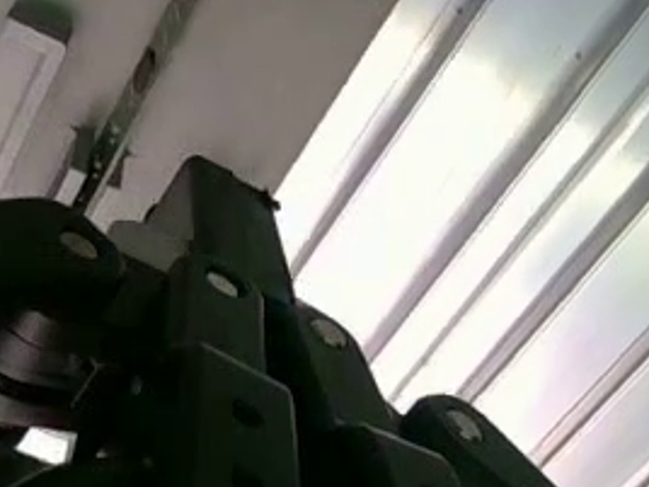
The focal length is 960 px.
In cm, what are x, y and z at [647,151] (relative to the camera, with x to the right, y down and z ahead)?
(9.3, -2.7, 30.2)

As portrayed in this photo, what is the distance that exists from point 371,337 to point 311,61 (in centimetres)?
10.1

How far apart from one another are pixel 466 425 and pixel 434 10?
16.6 cm

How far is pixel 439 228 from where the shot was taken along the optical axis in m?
0.306

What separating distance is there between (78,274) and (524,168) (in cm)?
20.7

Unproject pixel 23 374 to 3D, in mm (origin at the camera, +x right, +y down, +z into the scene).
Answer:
(-35, 15, 108)

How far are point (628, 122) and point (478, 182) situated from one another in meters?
0.044

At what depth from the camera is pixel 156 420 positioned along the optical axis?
9.5cm

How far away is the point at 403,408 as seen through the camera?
0.340 m

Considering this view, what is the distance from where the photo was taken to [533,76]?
0.935 feet

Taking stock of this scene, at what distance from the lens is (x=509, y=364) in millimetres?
336

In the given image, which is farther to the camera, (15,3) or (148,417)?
(15,3)

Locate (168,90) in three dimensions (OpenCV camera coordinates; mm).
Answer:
(-43, -42, 264)

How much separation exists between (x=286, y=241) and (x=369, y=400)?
183mm

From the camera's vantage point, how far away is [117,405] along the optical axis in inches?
4.29

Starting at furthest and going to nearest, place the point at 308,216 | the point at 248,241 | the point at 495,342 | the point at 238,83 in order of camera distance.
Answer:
1. the point at 495,342
2. the point at 308,216
3. the point at 238,83
4. the point at 248,241

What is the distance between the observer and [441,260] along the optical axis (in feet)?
1.026

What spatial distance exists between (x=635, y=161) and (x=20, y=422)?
23.6cm

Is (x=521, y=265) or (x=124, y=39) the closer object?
(x=124, y=39)

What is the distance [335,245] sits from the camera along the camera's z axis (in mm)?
304

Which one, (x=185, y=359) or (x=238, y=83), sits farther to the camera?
(x=238, y=83)

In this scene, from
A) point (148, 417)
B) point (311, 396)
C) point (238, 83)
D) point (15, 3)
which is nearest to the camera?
point (148, 417)

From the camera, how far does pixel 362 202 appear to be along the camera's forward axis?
0.298 metres
